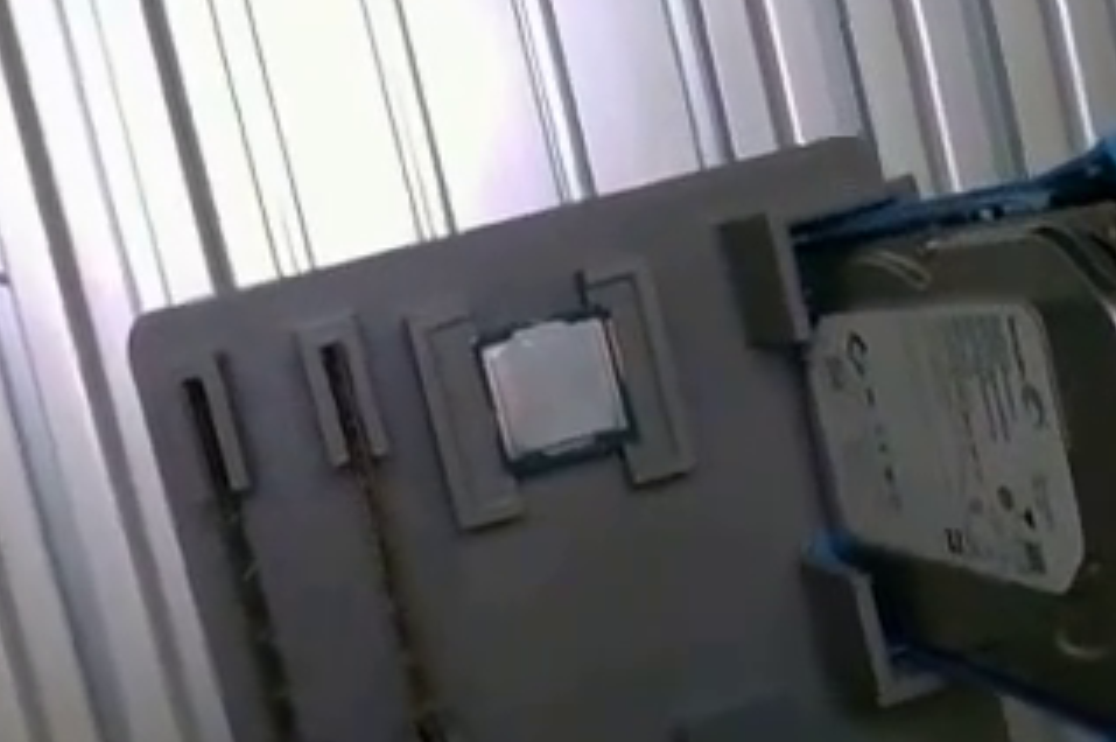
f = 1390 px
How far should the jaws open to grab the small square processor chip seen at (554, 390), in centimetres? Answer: about 3.4 cm
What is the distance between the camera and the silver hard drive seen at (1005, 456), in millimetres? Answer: about 273 mm
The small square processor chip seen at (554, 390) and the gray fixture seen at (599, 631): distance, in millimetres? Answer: about 68 mm
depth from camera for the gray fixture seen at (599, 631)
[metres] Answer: about 0.372 m
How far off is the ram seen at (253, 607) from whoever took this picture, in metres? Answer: about 0.367 m
